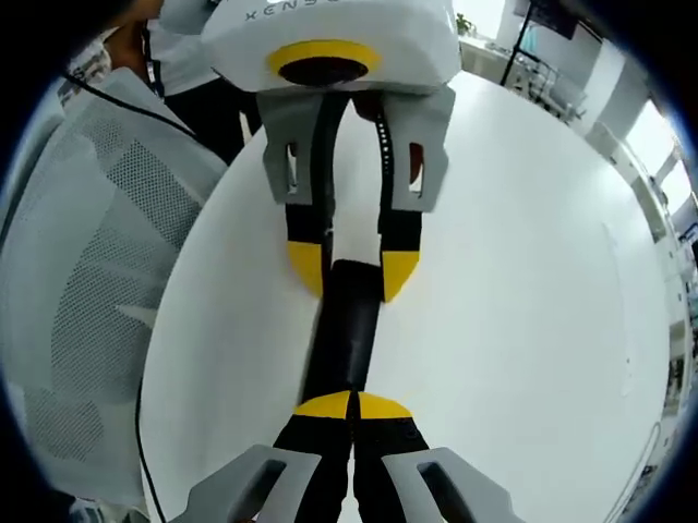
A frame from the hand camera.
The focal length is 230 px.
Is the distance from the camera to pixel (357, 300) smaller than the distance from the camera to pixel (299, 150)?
No.

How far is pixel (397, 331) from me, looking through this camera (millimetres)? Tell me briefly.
That's 161 millimeters.

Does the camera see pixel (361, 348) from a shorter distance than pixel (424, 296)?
Yes.

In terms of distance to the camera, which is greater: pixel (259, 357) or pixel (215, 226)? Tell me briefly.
That would be pixel (215, 226).

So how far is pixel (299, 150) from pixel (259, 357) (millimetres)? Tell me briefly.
Close to 140 millimeters.

